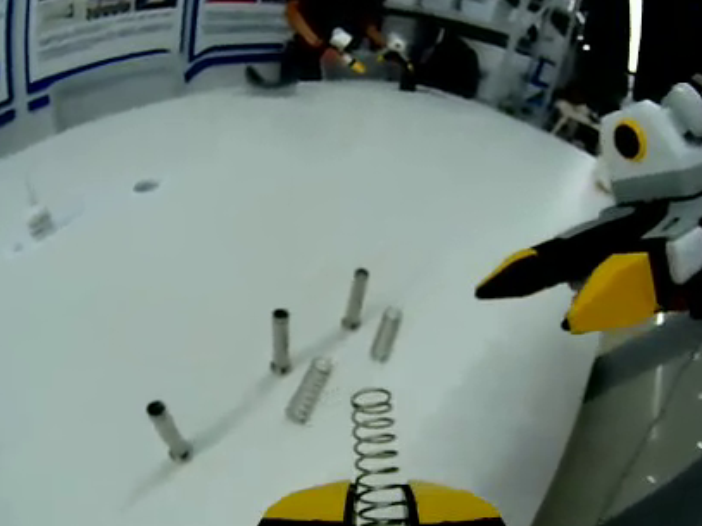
Question: distance from camera to the spot at (x=473, y=40)?
Answer: around 226.6 cm

Question: Please report the distance between the lens and the spot at (x=454, y=521).
Answer: around 7.0 cm

Question: How far from the spot at (x=200, y=43) is the spot at (x=432, y=119)?
Answer: around 171.8 cm

Question: Along the viewing direction, how far away is the spot at (x=432, y=119)?
Answer: around 105.2 cm

Question: what depth is the spot at (x=200, y=43) at
Answer: around 186.1 cm

